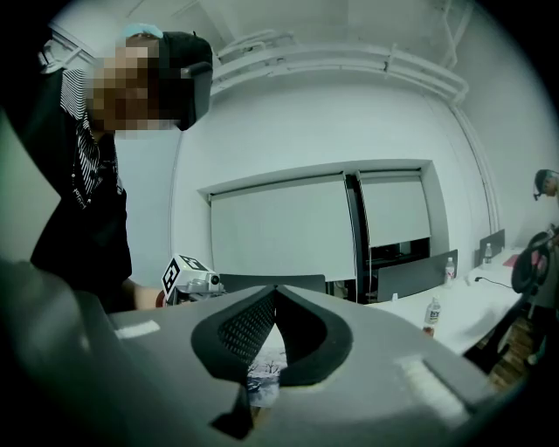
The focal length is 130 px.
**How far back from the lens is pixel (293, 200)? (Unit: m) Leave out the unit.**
0.916

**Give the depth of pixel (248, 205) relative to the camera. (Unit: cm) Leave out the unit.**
104.8

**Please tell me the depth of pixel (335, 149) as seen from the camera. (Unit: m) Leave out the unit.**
0.764

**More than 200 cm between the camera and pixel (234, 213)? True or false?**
false

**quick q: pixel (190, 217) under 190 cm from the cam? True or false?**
true

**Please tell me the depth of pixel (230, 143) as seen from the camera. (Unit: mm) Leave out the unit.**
1026

